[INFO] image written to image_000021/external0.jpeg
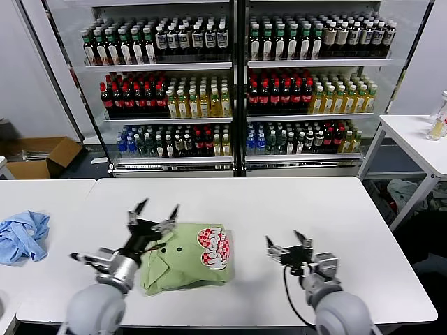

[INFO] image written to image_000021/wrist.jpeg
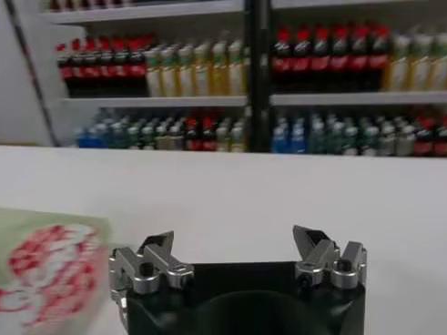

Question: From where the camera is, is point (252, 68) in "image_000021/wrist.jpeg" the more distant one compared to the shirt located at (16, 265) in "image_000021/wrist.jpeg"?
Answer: yes

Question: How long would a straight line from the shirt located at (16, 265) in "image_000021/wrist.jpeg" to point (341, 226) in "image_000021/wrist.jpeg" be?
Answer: 0.412 m

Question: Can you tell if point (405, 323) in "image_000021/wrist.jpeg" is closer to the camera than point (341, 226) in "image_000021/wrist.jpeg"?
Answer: yes

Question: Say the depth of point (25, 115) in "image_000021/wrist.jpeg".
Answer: 2.267 m

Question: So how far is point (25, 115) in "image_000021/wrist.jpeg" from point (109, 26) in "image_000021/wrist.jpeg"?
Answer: 1.196 m

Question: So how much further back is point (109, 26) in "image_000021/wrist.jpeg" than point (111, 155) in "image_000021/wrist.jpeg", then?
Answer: 0.909 m

